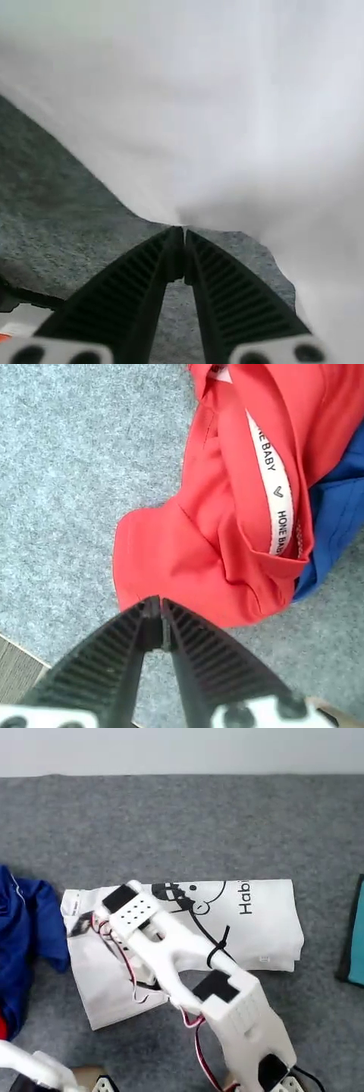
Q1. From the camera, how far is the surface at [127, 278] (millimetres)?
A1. 102 mm

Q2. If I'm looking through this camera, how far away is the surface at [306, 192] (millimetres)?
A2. 126 mm

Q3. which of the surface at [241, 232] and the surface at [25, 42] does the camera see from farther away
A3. the surface at [241, 232]

